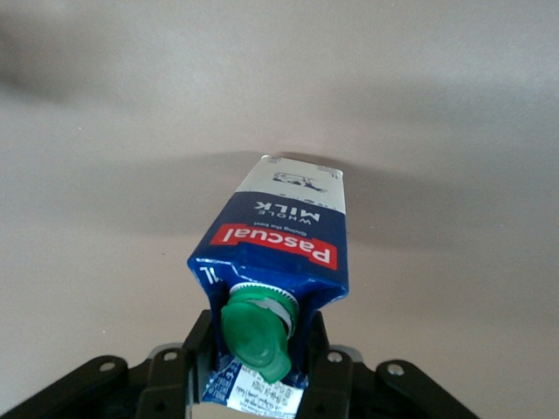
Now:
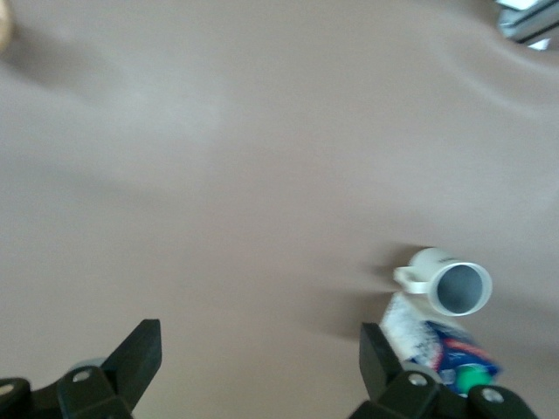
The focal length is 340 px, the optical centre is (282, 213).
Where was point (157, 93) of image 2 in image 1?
[231, 68]
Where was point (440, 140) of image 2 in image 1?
out of view
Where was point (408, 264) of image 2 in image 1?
out of view
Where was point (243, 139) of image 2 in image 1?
[386, 109]
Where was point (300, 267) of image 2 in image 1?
[495, 282]
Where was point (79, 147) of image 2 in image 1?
[138, 182]
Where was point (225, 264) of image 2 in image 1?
[382, 297]
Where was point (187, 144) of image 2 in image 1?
[295, 139]
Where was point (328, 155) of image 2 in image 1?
[541, 102]
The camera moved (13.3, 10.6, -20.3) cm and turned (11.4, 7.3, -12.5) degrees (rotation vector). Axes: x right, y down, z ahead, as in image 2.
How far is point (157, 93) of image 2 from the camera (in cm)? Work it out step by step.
Match in image 1: (231, 68)
Lens distortion: small
With the camera's turn undone = (231, 68) rotated by (-11.4, -7.3, 12.5) degrees = (215, 128)
Parallax in x = 215 − 157 = 58 px
Pixels from centre = 215 − 282 = -67 px
Depth = (focal length × move right − pixels from centre × move ahead) / parallax = (340 × 13.3 − (-67) × (-20.3)) / 58 = (4522 − 1360.1) / 58 = 3161.9 / 58 = 54.5 cm
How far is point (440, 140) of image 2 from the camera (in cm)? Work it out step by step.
Match in image 1: out of view, so can't triangulate
Depth ≈ 54.9 cm
